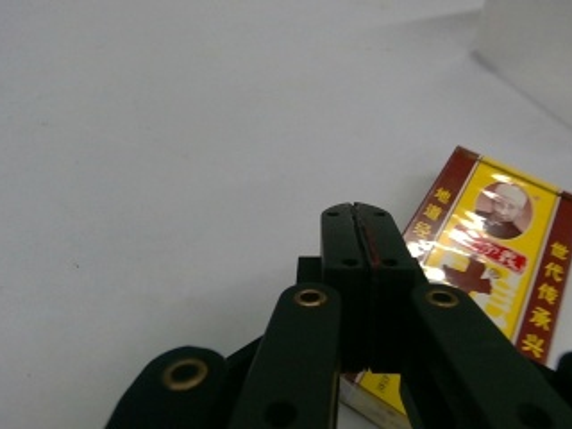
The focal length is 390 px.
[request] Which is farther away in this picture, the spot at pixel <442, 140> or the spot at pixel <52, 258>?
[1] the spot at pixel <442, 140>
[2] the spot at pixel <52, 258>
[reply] [1] the spot at pixel <442, 140>
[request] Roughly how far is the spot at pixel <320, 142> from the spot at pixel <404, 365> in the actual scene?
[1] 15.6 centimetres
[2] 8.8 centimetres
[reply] [1] 15.6 centimetres
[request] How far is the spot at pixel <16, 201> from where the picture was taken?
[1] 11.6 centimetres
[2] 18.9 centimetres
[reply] [2] 18.9 centimetres
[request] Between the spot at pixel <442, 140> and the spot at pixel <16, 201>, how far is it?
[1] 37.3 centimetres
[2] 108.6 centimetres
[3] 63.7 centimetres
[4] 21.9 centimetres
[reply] [4] 21.9 centimetres
